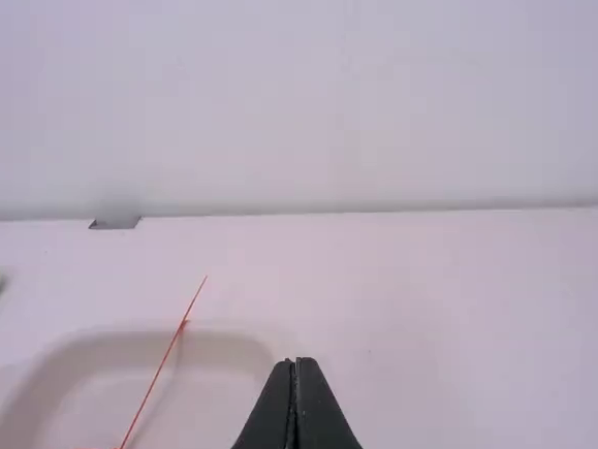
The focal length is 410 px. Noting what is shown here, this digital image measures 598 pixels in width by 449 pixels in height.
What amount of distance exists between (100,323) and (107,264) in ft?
0.35

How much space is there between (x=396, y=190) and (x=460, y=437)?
1.204 feet

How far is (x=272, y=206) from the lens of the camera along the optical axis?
0.60 m

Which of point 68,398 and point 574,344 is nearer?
point 68,398

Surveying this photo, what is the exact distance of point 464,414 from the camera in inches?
11.86

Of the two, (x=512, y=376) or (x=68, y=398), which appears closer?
(x=68, y=398)

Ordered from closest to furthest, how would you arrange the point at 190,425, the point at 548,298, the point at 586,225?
the point at 190,425
the point at 548,298
the point at 586,225

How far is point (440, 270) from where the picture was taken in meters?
0.46

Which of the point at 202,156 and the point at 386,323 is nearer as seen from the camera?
the point at 386,323

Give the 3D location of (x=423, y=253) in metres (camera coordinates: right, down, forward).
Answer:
(0.152, 0.035, 0.493)

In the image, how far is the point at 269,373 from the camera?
307 millimetres

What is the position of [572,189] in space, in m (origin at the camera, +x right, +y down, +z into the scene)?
(0.405, -0.052, 0.599)

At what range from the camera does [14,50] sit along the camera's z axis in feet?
1.61

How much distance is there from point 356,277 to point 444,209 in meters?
0.23

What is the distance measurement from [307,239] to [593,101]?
0.42m

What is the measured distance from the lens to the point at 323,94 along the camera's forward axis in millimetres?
526

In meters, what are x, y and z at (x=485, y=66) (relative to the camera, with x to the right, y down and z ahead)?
(0.237, -0.200, 0.516)

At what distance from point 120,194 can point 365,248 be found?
0.35 m

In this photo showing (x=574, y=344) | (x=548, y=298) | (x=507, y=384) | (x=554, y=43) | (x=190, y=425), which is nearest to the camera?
(x=190, y=425)

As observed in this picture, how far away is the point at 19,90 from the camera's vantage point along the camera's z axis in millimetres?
512

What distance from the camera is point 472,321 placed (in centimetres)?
38.9

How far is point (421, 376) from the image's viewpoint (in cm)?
33.3

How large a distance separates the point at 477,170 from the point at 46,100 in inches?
23.20
